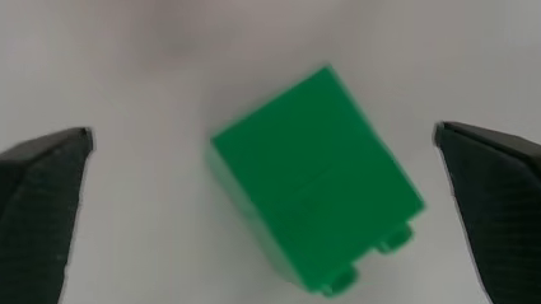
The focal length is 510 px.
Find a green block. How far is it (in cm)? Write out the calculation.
Position in the image: (317, 179)
Endpoints: (263, 104), (363, 254)
Apparent span = √((363 − 263)² + (254 − 104)²) = 180 px
True span ≈ 4.0 cm
Depth = focal length × true span / apparent span = 510 × 4.0 / 180 = 11.3 cm
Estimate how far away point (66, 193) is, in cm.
8.9
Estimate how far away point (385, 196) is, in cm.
11.4
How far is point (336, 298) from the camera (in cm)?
13.3
